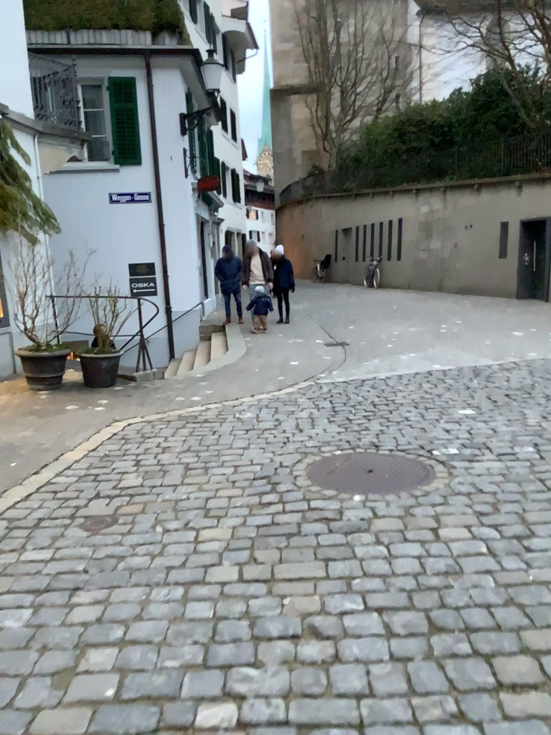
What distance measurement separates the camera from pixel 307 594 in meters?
2.32

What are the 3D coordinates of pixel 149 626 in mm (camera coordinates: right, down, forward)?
(-447, 953, 2166)

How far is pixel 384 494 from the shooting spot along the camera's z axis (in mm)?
3258

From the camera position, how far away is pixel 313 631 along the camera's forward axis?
6.85ft

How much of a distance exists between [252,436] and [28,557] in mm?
2059

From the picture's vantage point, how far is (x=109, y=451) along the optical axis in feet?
14.2

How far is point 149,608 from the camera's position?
228cm

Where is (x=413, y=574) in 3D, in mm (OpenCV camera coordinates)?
(555, 858, 2420)

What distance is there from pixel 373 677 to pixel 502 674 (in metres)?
0.39

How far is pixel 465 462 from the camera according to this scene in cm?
369

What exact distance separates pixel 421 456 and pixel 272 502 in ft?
3.74

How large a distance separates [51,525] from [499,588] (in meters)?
2.13

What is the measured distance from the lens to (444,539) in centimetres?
269

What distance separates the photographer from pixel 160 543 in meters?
2.82

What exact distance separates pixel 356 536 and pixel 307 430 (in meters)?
1.85

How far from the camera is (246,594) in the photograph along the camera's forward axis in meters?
2.34

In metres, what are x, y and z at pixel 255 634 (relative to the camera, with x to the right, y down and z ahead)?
(-0.07, 0.95, 2.09)
